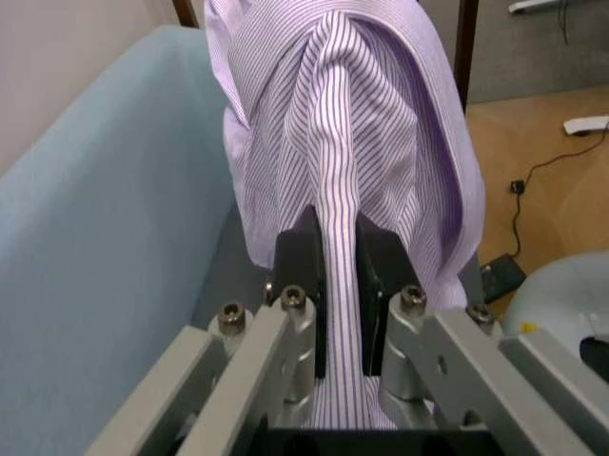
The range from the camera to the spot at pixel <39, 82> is 21.0 inches.
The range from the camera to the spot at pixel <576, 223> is 40.3 inches.
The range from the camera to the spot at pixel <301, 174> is 6.3 inches.
